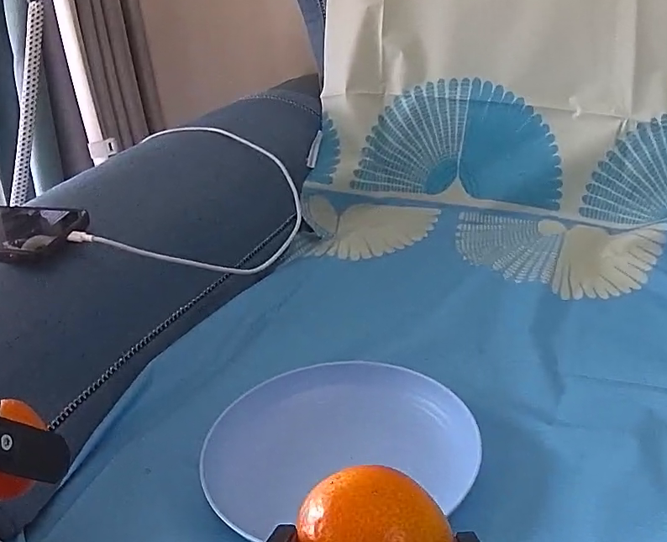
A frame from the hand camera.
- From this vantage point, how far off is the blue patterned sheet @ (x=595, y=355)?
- about 522 mm
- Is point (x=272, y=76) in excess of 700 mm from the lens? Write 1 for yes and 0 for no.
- 1
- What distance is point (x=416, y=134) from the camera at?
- about 787 mm
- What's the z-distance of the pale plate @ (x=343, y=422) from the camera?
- about 473 mm
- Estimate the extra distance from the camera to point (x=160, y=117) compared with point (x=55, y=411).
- about 778 mm
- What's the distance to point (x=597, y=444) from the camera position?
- about 425 mm
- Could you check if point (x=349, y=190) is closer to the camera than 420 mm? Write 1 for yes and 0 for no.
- 0
